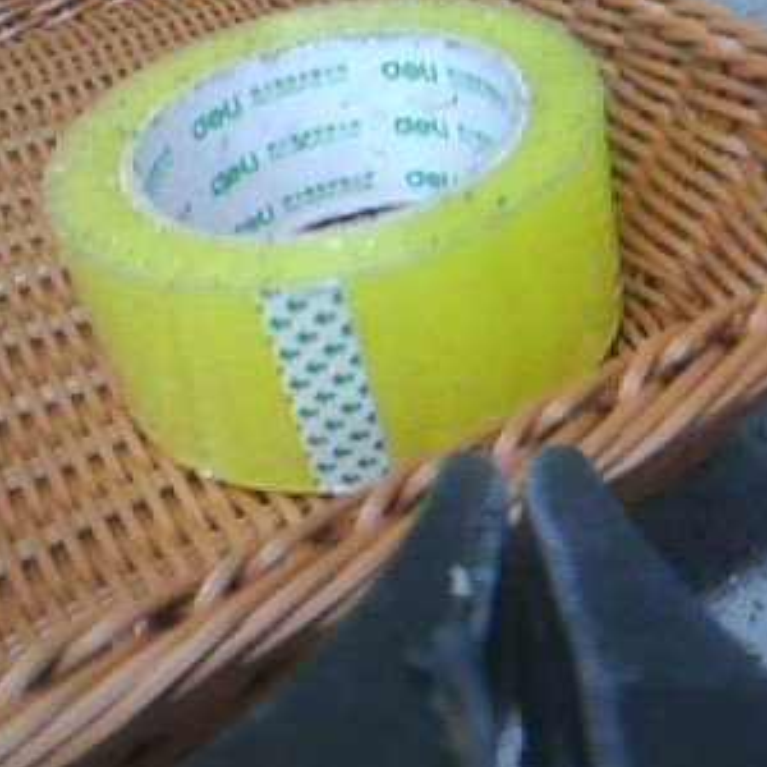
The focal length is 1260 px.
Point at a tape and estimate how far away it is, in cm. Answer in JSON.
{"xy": [418, 254], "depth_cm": 20.9}
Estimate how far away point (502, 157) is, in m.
0.23
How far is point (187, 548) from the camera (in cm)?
23.6
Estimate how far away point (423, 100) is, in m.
0.28
